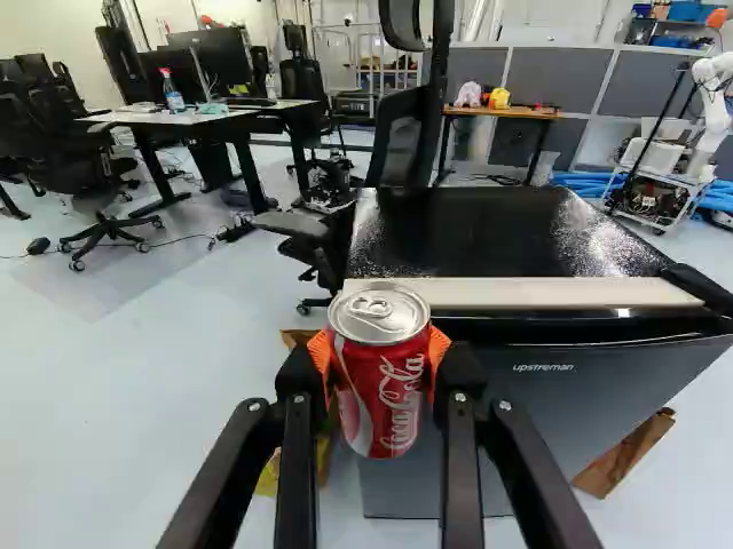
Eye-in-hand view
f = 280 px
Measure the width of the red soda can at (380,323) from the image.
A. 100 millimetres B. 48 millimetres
B.
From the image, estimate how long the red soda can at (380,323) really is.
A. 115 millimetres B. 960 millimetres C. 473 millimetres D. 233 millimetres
A.
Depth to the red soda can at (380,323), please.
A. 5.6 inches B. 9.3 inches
A.
